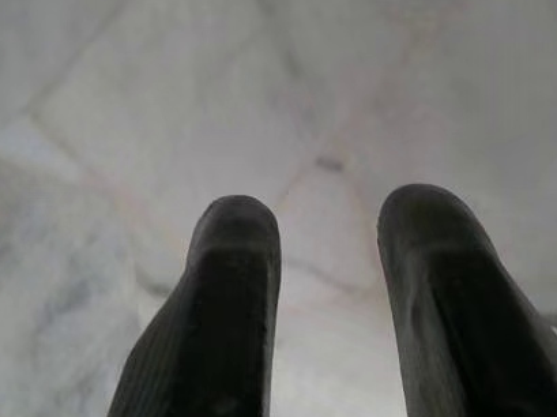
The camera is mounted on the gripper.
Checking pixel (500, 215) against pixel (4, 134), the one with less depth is pixel (500, 215).
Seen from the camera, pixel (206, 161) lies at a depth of 673 mm.
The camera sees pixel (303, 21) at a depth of 653 mm.
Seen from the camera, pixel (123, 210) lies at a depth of 691 mm.
